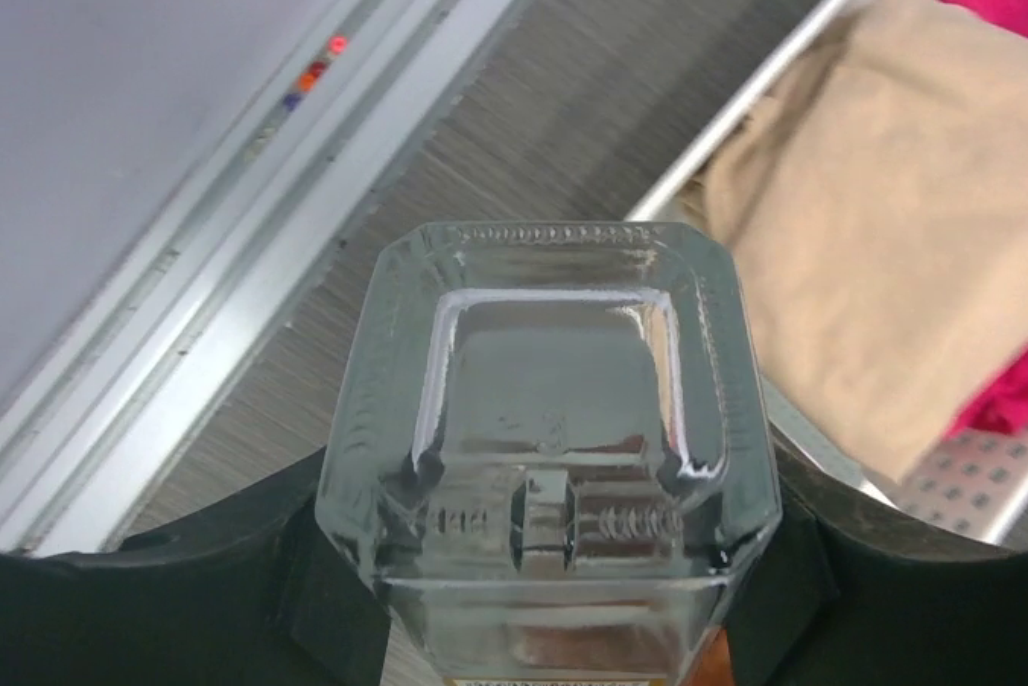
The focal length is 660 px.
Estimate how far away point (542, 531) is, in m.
0.077
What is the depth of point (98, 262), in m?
0.294
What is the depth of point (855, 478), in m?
0.279
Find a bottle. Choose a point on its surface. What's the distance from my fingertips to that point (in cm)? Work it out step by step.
Where the fingertips would meet: pixel (557, 420), depth: about 14.9 cm
Bottle: pixel (548, 490), depth: about 8.0 cm
Ahead = object depth - fingertip depth = 8.0 - 14.9 = -6.9 cm
Right of the fingertips: about 0.0 cm
Down from the fingertips: about 0.0 cm
Distance = sqrt(ahead^2 + right^2 + down^2) = sqrt((-6.9)^2 + 0.0^2 + 0.0^2) = 6.9 cm
